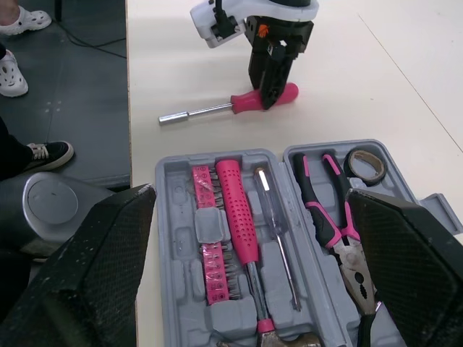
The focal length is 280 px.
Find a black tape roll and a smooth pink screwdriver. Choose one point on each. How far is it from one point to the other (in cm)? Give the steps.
Black tape roll: pixel (364, 155), depth ≈ 30.9 cm
Smooth pink screwdriver: pixel (248, 101), depth ≈ 34.0 cm
Difference in the image plane ≈ 14.2 cm
Depth difference = 34.0 − 30.9 = 3.1 cm
Straight-line distance = √(difference in the image plane² + depth difference²) = √(14.2² + 3.1²) = 14.5 cm
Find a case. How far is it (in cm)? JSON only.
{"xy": [193, 323], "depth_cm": 21.3}
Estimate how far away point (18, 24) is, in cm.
144.2
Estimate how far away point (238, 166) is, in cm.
28.7
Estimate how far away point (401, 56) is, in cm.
45.6
